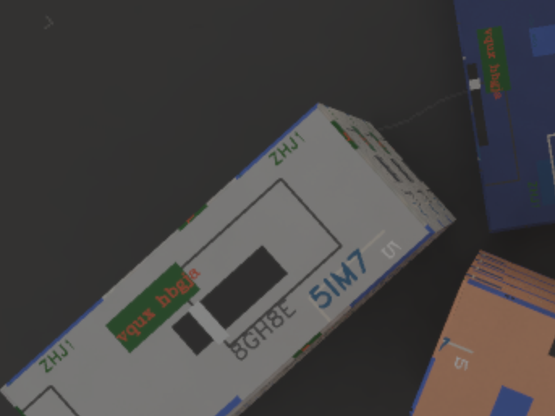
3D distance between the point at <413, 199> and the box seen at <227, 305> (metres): 0.056
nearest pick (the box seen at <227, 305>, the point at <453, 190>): box seen at <227, 305>
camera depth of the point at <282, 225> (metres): 0.526
